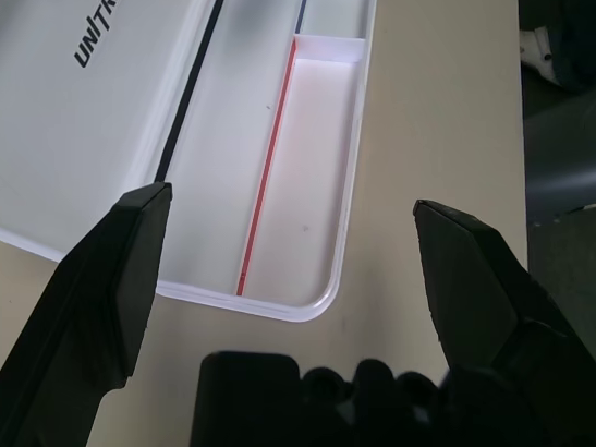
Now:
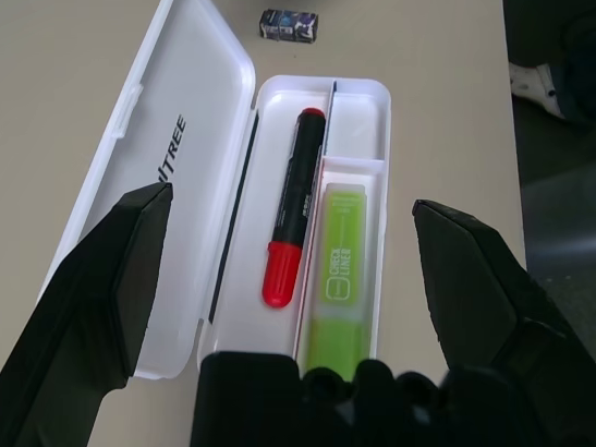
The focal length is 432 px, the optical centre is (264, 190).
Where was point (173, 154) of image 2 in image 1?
[110, 7]
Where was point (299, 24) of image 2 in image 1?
out of view
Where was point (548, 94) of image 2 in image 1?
[544, 58]
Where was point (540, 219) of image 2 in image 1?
[537, 153]
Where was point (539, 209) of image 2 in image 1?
[536, 143]
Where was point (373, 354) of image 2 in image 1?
[343, 249]
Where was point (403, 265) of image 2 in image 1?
[384, 155]
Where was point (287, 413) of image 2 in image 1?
on the gripper
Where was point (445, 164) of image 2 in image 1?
[437, 48]
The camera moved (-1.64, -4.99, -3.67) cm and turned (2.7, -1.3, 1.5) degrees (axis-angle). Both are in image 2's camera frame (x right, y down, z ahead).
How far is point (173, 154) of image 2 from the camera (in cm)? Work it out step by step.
Match in image 1: (110, 7)
Lens distortion: small
Without the rotation = (110, 7) rotated by (-2.7, 1.3, -1.5) degrees = (119, 36)
Disparity in y = 36 − 154 = -118 px
Pixels from centre = 36 − 190 = -154 px
Depth = (focal length × move down − pixels from centre × move ahead) ÷ disparity = (432 × (-4.99) − (-154) × (-3.67)) ÷ (-118) = (-2155.68 − 565.18) ÷ (-118) = -2720.86 ÷ (-118) = 23.1 cm
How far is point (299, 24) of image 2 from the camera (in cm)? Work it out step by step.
Match in image 1: out of view, so can't triangulate
Depth ≈ 31.8 cm
